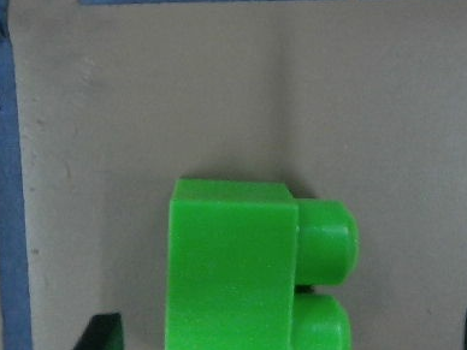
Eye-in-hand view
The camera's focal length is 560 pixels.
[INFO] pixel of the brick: (234, 309)
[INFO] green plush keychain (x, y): no green plush keychain visible
